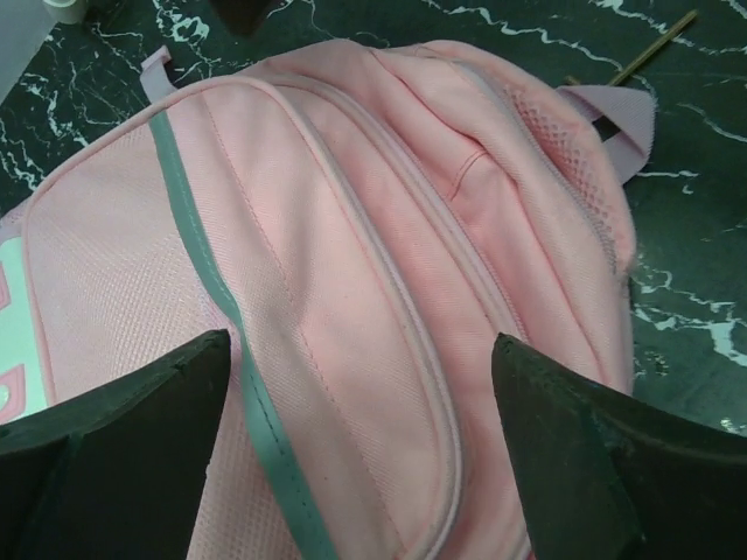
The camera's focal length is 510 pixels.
**Does the thin brown stick seen at (660,44) lie on the left-hand or right-hand side of the gripper?
Options: right | left**
right

**the depth at the bag seen at (348,210)?
Options: 16.3 cm | 7.7 cm | 3.6 cm**
16.3 cm

**What advance is still needed to bring the fingertips level with the thin brown stick seen at (660,44)?
Options: 16.6 cm | 27.6 cm**
16.6 cm

